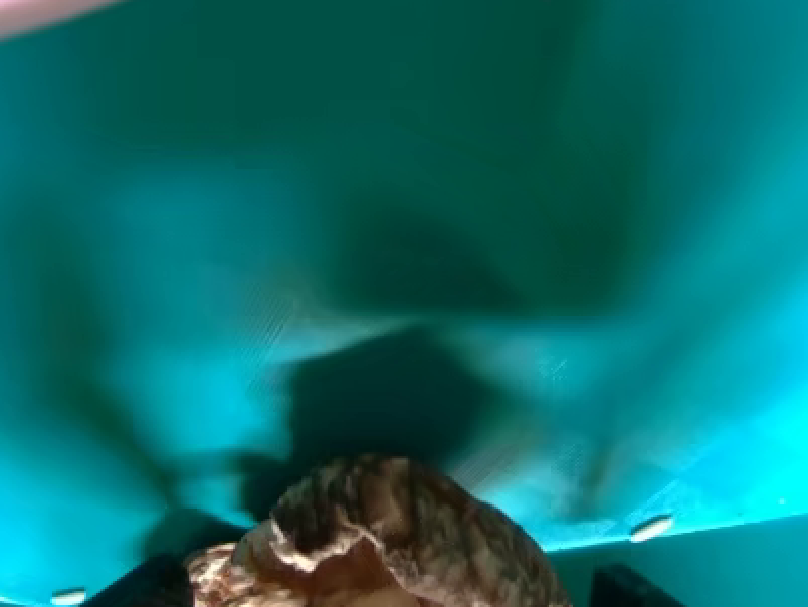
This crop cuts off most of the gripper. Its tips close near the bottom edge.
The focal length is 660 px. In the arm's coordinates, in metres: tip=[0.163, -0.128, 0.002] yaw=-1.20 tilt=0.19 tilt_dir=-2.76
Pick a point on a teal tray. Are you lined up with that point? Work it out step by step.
Teal tray: at (583, 246)
Going straight down, the gripper lands at: (386, 589)
Gap right in the image ≈ 0.022 m
Gap up in the image ≈ 0.051 m
Image right, in the arm's axes = (cos(yaw), sin(yaw)) = (cos(-1.20), sin(-1.20)) = (0.362, -0.932)
Image up, in the arm's axes = (-sin(yaw), cos(yaw)) = (0.932, 0.362)
Move = gap right × image right + gap up × image up = 0.022 × (0.362, -0.932) + 0.051 × (0.932, 0.362) = (0.055, -0.002) m
Goal = tip + move = (0.163, -0.128) + (0.055, -0.002) = (0.218, -0.130) m
Length of the move = √(0.055² + (-0.002)²) = 0.055 m
Lined up (within 0.02 m)? 0.055 ≥ 0.02, so no
